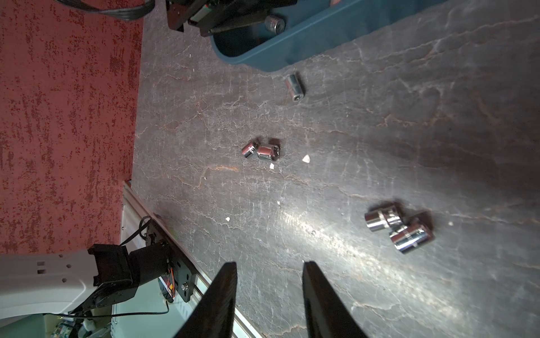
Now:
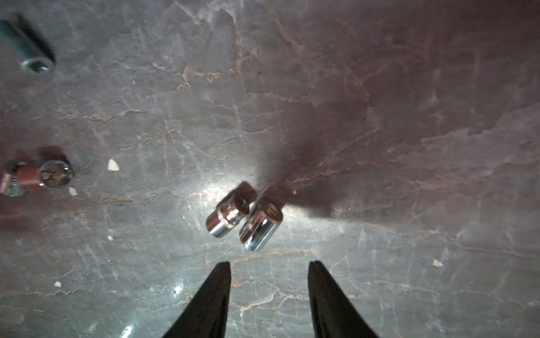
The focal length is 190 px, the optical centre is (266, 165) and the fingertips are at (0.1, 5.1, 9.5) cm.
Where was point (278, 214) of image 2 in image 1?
[430, 234]
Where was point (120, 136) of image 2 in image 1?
[321, 143]
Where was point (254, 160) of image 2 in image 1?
[419, 187]
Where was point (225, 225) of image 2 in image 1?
[383, 224]
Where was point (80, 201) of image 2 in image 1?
[273, 173]
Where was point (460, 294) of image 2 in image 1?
out of view
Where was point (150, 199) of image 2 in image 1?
[320, 187]
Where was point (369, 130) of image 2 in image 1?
out of view
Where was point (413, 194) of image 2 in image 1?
out of view
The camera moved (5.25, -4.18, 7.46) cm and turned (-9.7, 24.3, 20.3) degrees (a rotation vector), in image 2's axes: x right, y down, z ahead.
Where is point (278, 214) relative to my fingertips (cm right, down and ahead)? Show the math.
Same point in image 1: (430, 234)
Lens distortion: small
With the camera's turn undone = (430, 234) rotated by (9.7, -24.3, -20.3) degrees = (326, 155)
Disparity in y = 155 - 214 = -59 px
Pixels from centre = 155 - 165 = -10 px
Depth = (focal length · move down - pixels from centre · move ahead) / disparity = (190 · (-4.18) - (-10) · 7.46) / (-59) = (-794.2 - (-74.6)) / (-59) = -719.6 / (-59) = 12.2 cm
Right of the camera ≈ 0.8 cm
Down from the camera ≈ 2.9 cm
Offset = (right, down, depth) - fingertips = (0.8, 2.9, 12.2) - (0.1, 5.1, 9.5) = (0.7, -2.2, 2.7) cm
Between the fingers? no
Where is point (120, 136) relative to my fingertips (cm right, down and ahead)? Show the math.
Same point in image 1: (321, 143)
Lens distortion: small
With the camera's turn undone = (321, 143) rotated by (9.7, -24.3, -20.3) degrees = (224, 107)
Disparity in x = 224 - 120 = 104 px
Pixels from centre = 224 - 266 = -42 px
Depth = (focal length · move right - pixels from centre · move ahead) / disparity = (190 · 5.25 - (-42) · 7.46) / 104 = (997.5 - (-313.32)) / 104 = 1310.82 / 104 = 12.6 cm
Right of the camera = (x - centre x) · depth / focal length = (120 - 266) · 12.6 / 190 = -9.7 cm
Down from the camera = (y - centre y) · depth / focal length = (136 - 165) · 12.6 / 190 = -1.9 cm
Offset = (right, down, depth) - fingertips = (-9.7, -1.9, 12.6) - (0.1, 5.1, 9.5) = (-9.8, -7.0, 3.1) cm
Between the fingers? no
